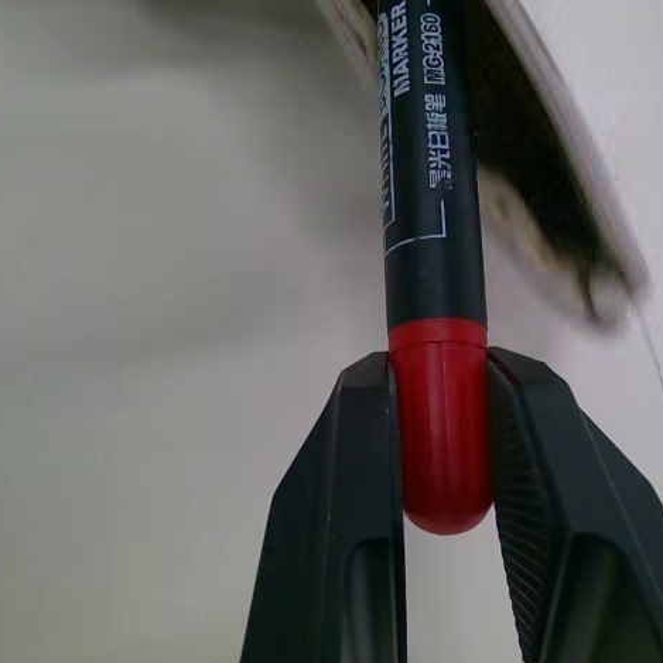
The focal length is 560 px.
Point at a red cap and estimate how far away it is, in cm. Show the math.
Position in the image: (437, 354)
Opposite edges: (437, 319), (443, 533)
Span in the image = sqrt((443 - 437)**2 + (533 - 319)**2) = 214 px
Real span ~ 3.3 cm
Depth = focal length * real span / span in the image = 560 * 3.3 / 214 = 8.6 cm
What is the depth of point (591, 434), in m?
0.070
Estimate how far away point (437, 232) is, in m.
0.094
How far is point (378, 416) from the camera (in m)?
0.073
